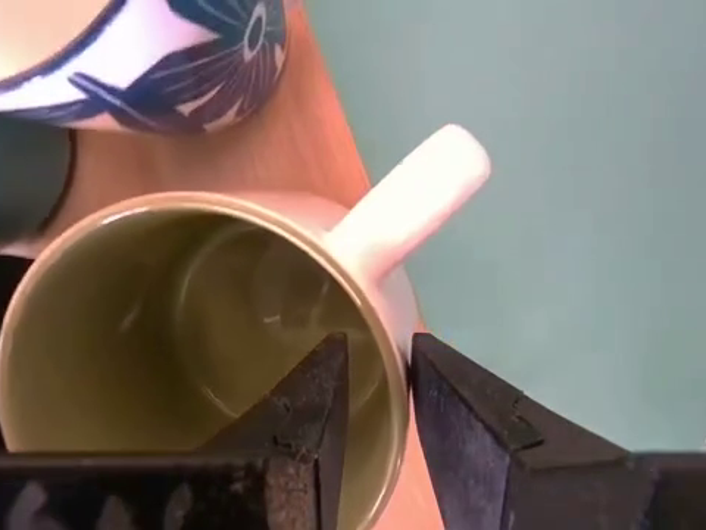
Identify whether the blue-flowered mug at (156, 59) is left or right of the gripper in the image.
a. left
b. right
a
